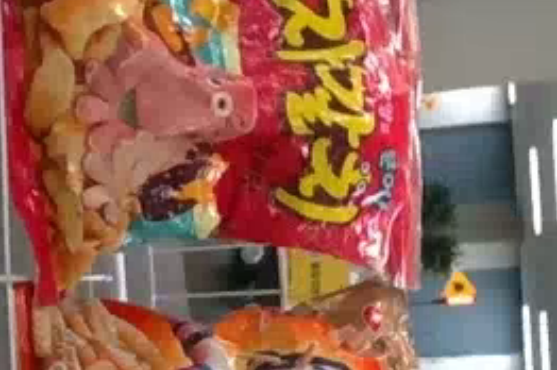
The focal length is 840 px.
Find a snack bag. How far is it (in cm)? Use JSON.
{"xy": [192, 98], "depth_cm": 36.1}
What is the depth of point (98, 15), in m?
0.361
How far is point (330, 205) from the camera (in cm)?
40.0
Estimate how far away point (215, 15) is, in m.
0.388
